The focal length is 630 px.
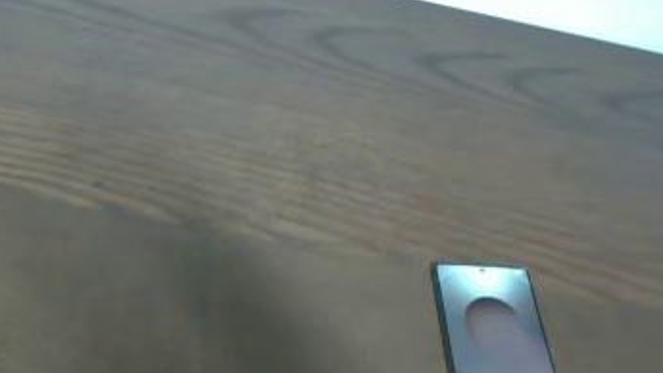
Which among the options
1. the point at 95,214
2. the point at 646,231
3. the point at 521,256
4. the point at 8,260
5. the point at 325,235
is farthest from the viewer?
the point at 646,231

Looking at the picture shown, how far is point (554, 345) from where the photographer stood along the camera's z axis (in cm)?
47.4

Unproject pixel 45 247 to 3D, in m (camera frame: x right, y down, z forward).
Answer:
(-0.202, 0.042, 0.420)

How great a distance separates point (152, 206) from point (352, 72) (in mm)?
248

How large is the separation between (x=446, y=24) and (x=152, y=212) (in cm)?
39.7

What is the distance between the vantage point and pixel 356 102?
0.586 m

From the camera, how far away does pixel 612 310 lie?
50.8 centimetres

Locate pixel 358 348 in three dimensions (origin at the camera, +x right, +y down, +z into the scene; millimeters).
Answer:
(18, 113, 432)

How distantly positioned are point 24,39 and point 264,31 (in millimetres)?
222

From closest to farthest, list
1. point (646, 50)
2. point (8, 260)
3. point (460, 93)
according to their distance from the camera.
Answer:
point (8, 260)
point (460, 93)
point (646, 50)

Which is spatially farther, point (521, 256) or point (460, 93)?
point (460, 93)

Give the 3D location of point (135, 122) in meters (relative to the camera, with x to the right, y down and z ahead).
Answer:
(-0.163, -0.053, 0.510)

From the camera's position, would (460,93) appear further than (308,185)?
Yes

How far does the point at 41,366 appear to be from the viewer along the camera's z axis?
369 mm

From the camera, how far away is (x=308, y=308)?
0.442 metres

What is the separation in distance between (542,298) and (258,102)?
287 millimetres

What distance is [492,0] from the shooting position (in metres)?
0.712

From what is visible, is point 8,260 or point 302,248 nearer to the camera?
point 8,260

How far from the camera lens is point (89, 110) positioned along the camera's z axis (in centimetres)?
50.7

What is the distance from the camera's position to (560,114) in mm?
644

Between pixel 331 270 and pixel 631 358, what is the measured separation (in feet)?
0.775

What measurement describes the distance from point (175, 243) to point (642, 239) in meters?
0.400

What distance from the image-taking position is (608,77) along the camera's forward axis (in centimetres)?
70.3
